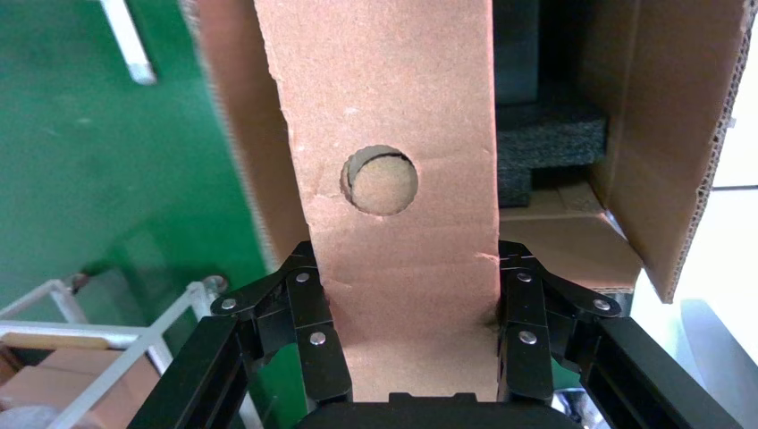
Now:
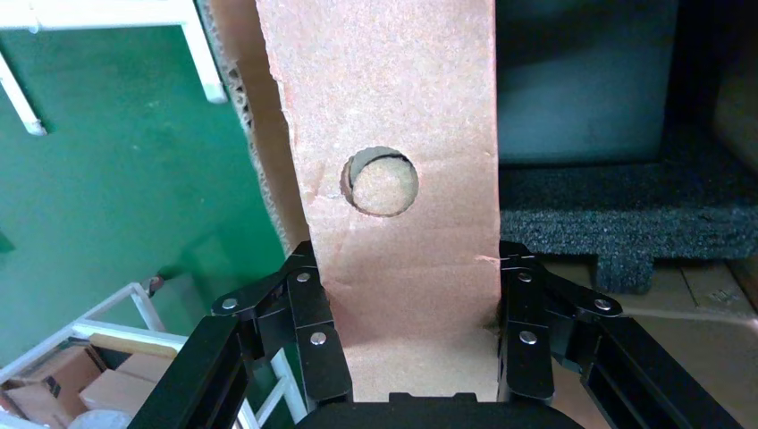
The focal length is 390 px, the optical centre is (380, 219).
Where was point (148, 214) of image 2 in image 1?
[69, 202]
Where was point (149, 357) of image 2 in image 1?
[76, 351]
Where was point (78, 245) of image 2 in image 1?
out of view
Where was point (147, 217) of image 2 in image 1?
[67, 206]
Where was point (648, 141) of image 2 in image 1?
[526, 84]
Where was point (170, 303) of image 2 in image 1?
[97, 299]
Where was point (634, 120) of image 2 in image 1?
[514, 66]
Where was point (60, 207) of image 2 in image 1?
out of view
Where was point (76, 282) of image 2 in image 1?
out of view
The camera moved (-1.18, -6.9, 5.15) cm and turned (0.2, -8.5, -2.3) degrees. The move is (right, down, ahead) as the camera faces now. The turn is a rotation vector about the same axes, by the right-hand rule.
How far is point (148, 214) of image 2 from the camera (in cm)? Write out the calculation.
Same point in image 1: (69, 202)
Lens distortion: small
Corrected for the turn = (69, 202) rotated by (-0.2, 8.5, 2.3) degrees = (155, 195)
Disparity in y = 195 − 214 = -19 px
Pixels from centre = 195 − 219 = -24 px
Depth = (focal length × move down − pixels from centre × move ahead) ÷ disparity = (390 × (-6.9) − (-24) × 5.15) ÷ (-19) = (-2691 − (-123.6)) ÷ (-19) = -2567.4 ÷ (-19) = 135.1 cm
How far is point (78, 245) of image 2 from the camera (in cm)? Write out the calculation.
Same point in image 1: out of view, so can't triangulate
Depth ≈ 144.7 cm
